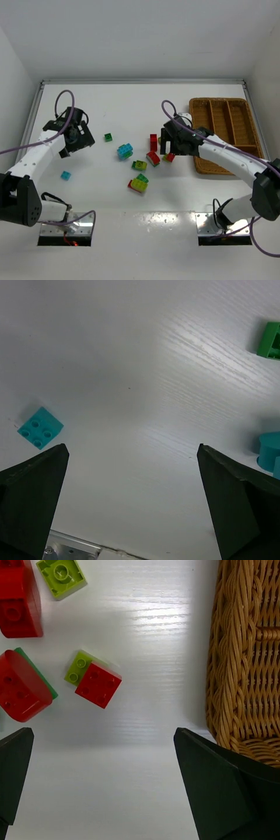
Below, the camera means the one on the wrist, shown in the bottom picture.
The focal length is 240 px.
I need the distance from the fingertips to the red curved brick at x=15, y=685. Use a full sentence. The red curved brick at x=15, y=685 sits 100 mm from the gripper's fingertips.
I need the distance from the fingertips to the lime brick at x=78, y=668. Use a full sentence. The lime brick at x=78, y=668 sits 96 mm from the gripper's fingertips.
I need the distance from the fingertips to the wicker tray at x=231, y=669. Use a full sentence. The wicker tray at x=231, y=669 sits 110 mm from the gripper's fingertips.
